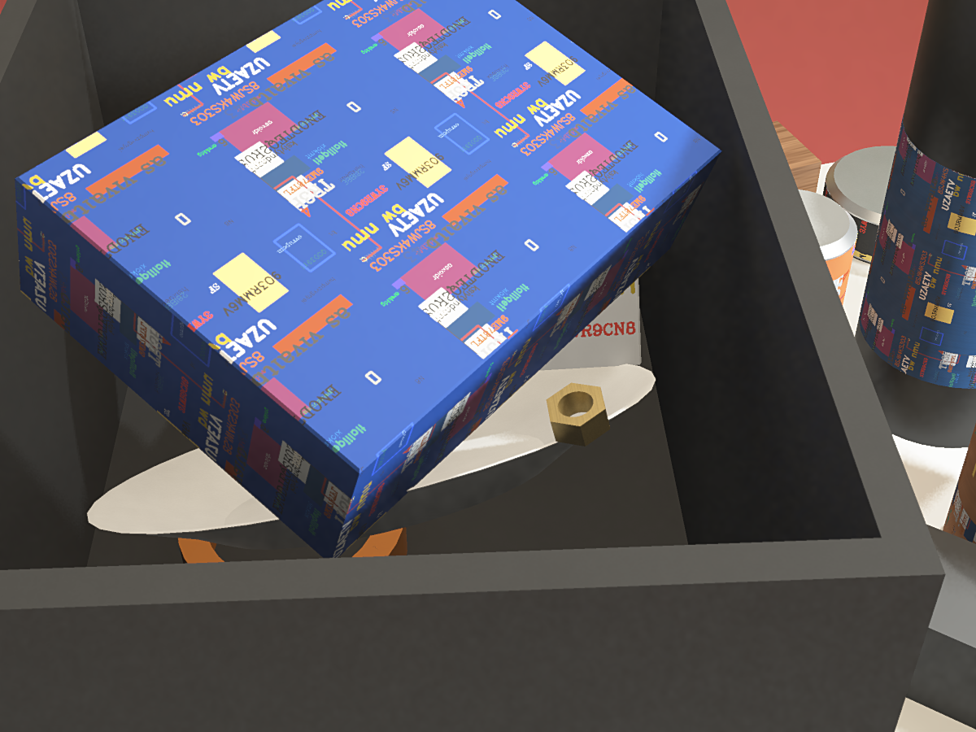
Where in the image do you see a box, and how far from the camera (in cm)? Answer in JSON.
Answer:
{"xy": [356, 241], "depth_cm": 43.8}

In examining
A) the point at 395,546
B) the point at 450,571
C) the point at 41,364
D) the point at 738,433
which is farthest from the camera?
the point at 395,546

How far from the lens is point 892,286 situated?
0.65m

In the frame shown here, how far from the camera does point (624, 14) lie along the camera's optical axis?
661 mm

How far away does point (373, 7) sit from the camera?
504 millimetres

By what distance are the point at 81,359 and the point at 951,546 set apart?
1.282 ft

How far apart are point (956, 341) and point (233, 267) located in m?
0.37

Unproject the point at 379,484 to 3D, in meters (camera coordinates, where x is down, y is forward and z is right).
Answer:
(0.036, 0.417, -0.033)

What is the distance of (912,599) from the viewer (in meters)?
0.35

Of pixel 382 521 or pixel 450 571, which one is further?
pixel 382 521

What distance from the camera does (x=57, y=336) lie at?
1.945 feet

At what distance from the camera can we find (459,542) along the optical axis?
63.8 centimetres

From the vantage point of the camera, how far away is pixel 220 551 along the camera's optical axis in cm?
63.5

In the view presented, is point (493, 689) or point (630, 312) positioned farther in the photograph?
point (630, 312)

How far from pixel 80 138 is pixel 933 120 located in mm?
384

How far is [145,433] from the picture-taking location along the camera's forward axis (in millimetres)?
694

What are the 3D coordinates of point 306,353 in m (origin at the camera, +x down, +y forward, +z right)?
(-0.004, 0.408, -0.054)

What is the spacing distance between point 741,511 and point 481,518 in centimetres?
16.5
